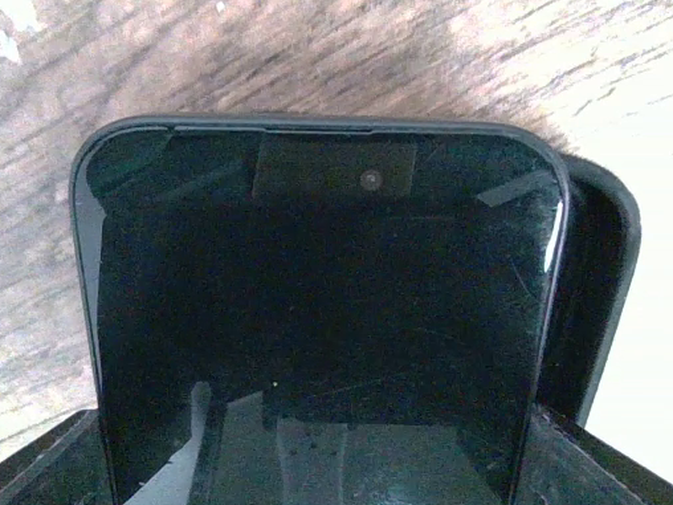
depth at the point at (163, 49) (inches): 3.6
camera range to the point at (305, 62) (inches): 3.5
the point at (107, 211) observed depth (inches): 3.0
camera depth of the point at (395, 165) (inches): 2.9
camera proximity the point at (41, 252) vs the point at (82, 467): point at (82, 467)
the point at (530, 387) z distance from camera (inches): 3.3
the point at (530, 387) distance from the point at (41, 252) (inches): 3.8
